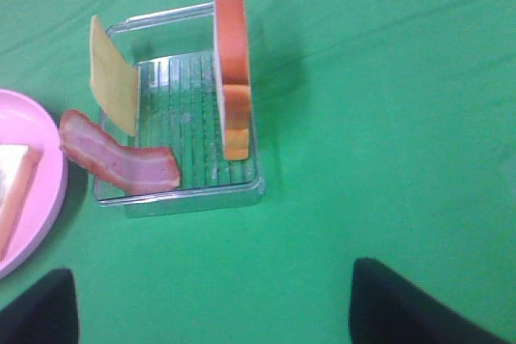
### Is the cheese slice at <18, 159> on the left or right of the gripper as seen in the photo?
left

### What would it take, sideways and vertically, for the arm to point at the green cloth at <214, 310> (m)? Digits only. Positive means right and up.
0.010, -0.158

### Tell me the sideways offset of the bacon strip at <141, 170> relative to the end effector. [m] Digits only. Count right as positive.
-0.051

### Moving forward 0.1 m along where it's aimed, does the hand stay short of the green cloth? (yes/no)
yes

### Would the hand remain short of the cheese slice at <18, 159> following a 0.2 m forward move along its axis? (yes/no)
yes

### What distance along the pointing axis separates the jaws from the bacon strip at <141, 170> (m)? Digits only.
0.292

